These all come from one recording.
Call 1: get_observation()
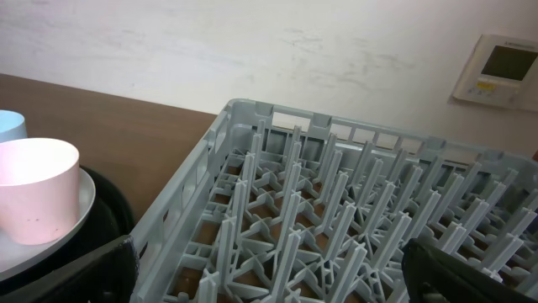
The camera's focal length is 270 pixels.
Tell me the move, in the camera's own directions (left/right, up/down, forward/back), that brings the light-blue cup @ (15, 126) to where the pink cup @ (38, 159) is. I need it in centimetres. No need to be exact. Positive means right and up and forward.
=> +3, -3, -1
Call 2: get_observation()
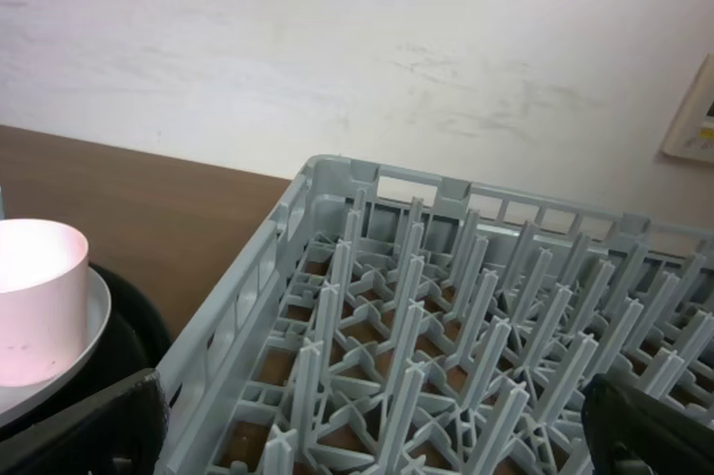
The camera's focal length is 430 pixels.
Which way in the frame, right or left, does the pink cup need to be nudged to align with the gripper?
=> right
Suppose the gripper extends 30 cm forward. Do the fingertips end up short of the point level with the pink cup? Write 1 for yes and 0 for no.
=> 0
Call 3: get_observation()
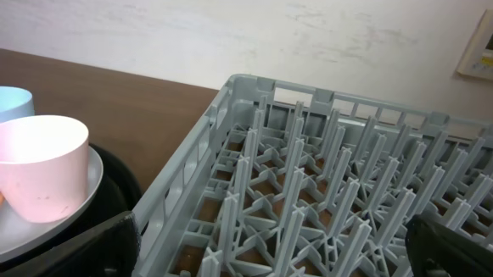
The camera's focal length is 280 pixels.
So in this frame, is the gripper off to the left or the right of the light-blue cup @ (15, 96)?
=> right
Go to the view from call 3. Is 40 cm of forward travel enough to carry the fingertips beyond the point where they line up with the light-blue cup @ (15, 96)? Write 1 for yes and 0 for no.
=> 1
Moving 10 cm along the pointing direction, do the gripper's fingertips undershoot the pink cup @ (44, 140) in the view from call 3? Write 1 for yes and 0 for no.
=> 1
